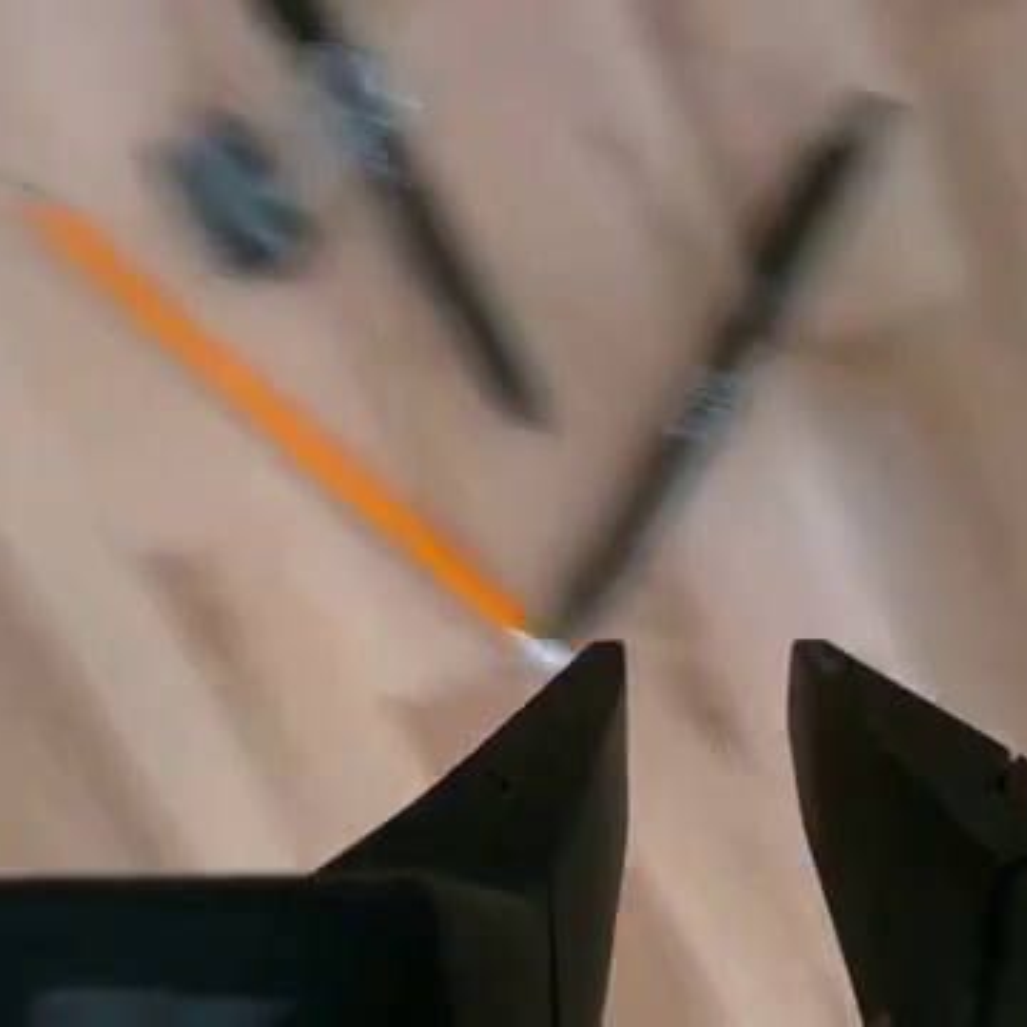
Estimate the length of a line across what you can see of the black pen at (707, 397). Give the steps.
Real span ≈ 14.1 cm
Edges: (574, 637), (873, 98)
Span in pixels = √((873 − 574)² + (637 − 98)²) = 616 px
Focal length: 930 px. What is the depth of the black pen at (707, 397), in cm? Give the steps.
Distance = focal length × real span ÷ span in pixels = 930 × 14.1 ÷ 616 = 21.3 cm
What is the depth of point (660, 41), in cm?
19.4
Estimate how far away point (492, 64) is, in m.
0.200
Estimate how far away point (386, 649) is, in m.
0.243
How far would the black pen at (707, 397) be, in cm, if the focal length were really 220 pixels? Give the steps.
Distance = focal length × real span ÷ span in pixels = 220 × 14.1 ÷ 616 = 5.0 cm
